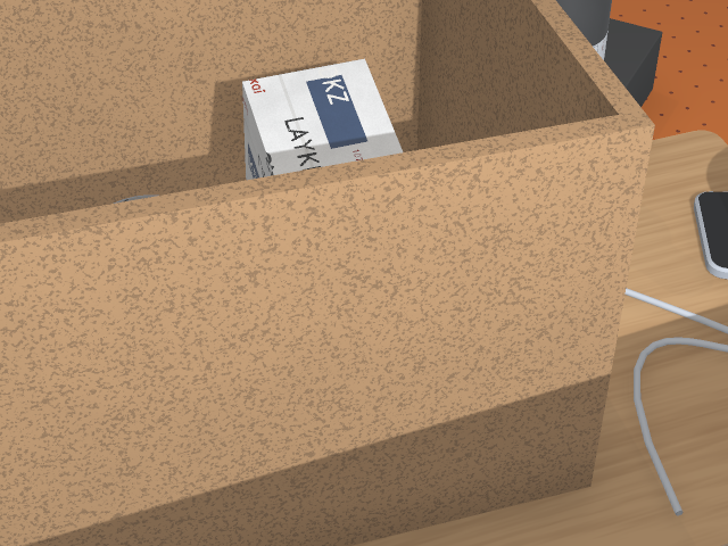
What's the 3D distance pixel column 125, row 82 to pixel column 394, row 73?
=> 0.156 m
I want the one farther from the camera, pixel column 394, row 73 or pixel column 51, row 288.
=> Pixel column 394, row 73
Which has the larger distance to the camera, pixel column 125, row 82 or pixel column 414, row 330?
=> Pixel column 125, row 82
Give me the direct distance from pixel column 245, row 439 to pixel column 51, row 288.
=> 0.122 m
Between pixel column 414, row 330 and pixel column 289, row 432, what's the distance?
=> 0.072 m
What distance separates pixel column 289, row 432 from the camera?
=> 0.560 m
